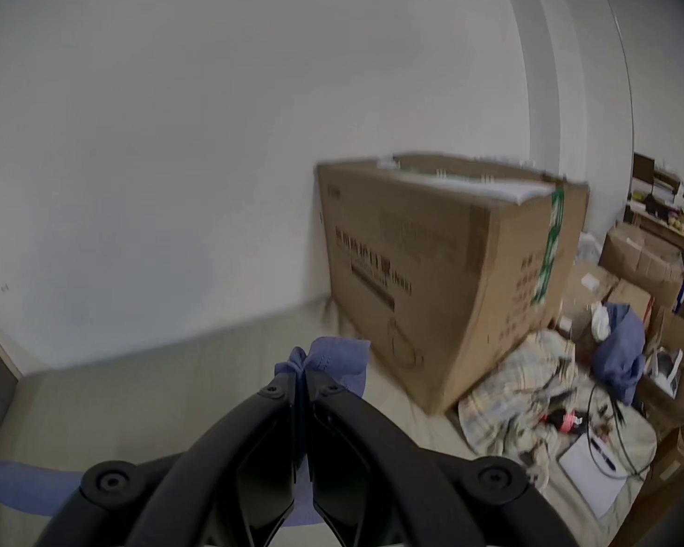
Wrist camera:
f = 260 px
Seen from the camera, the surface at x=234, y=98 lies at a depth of 58.2 centimetres.
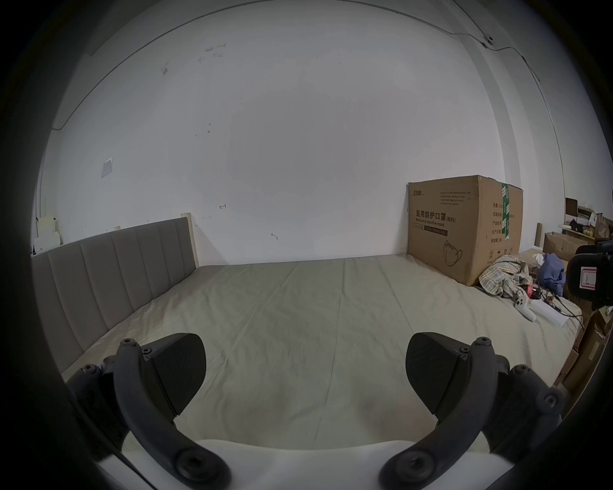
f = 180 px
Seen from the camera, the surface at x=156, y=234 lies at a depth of 73.5 centimetres.
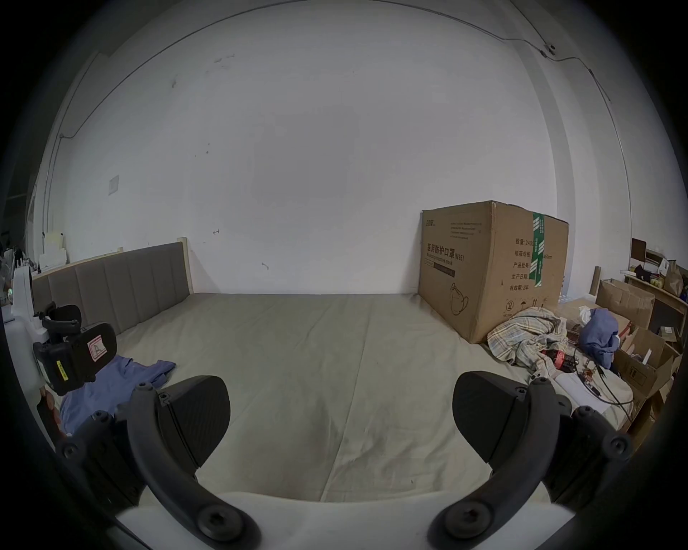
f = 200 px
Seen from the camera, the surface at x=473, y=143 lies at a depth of 96.6 centimetres.
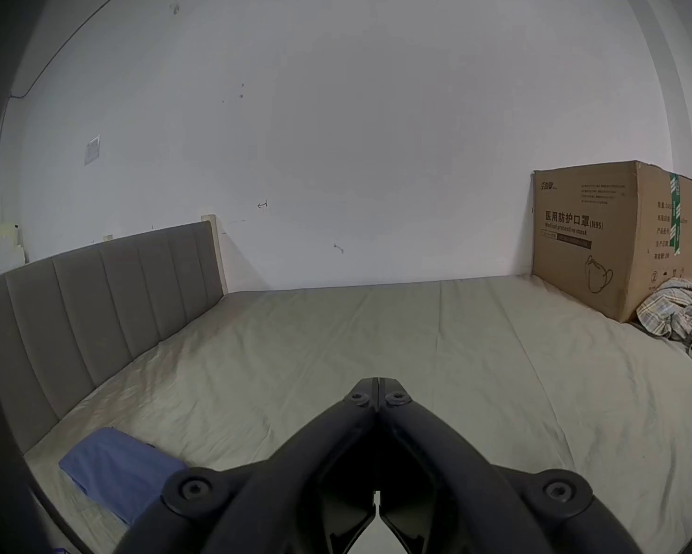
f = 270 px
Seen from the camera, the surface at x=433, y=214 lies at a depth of 106.5 centimetres.
